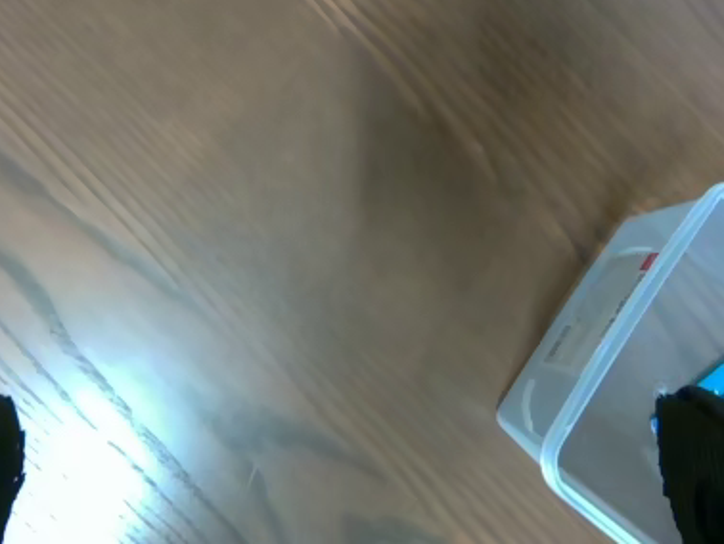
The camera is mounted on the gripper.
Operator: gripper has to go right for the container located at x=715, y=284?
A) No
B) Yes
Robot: B
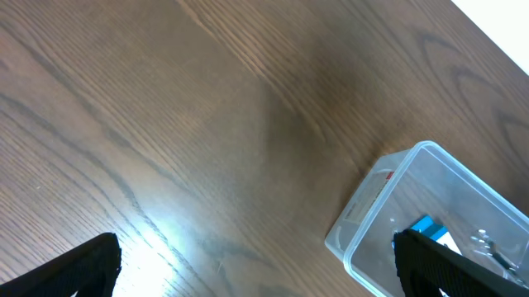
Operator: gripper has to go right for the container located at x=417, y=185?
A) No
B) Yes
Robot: B
